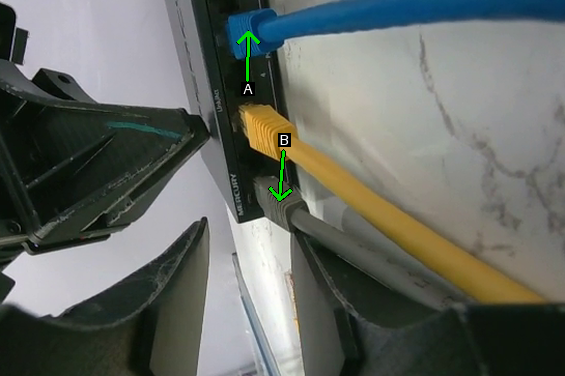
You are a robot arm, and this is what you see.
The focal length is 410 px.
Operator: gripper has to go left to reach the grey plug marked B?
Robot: No
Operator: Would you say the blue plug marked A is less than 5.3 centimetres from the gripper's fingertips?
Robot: No
